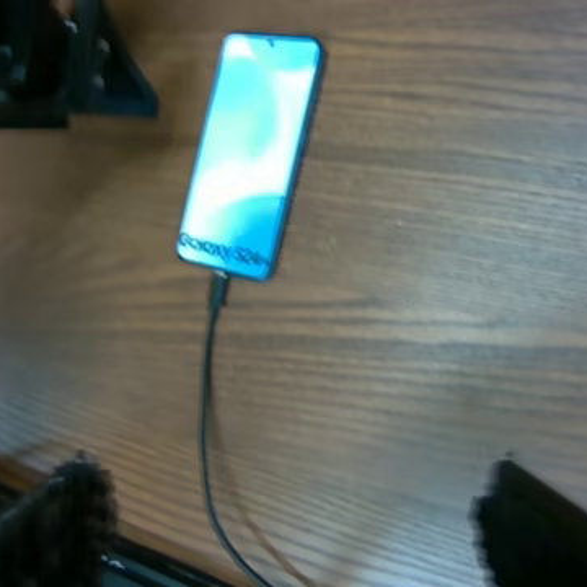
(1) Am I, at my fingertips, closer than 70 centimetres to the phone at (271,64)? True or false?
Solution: true
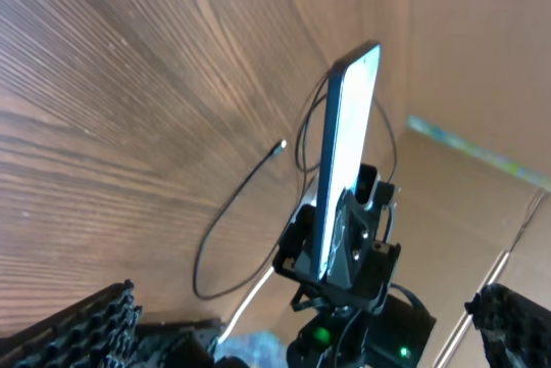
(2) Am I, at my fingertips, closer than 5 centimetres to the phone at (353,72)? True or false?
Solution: false
